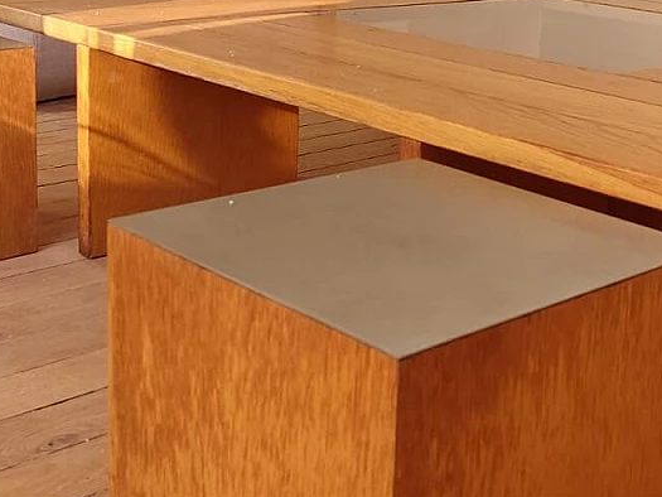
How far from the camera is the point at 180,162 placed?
1954 mm

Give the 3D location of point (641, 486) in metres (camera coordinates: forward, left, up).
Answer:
(1.00, -0.25, -0.19)

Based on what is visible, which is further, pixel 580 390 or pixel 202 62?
pixel 202 62

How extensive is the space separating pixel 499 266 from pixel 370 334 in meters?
0.15

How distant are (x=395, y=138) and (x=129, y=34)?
120 centimetres

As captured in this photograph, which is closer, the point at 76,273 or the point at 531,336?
the point at 531,336

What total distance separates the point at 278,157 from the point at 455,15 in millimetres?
410

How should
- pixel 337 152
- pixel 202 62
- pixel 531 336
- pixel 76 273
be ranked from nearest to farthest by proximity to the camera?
1. pixel 531 336
2. pixel 202 62
3. pixel 76 273
4. pixel 337 152

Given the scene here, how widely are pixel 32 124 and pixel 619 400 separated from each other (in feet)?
3.80

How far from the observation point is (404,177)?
1122 mm

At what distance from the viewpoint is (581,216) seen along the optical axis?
104 cm

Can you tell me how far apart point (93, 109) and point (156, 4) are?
0.19m

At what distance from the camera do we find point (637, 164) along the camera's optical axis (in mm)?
995

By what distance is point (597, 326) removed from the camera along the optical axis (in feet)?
2.97

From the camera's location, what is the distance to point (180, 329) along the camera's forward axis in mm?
973

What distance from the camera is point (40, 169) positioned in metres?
2.38

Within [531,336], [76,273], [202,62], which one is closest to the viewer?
[531,336]

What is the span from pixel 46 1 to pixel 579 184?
1.10 m

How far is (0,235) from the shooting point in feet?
6.16

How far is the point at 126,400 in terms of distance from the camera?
3.46 feet

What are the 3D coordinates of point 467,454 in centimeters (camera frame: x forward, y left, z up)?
(85, -9, -14)

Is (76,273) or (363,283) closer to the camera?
(363,283)

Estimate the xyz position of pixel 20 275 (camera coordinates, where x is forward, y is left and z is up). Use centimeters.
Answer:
(183, 44, -4)
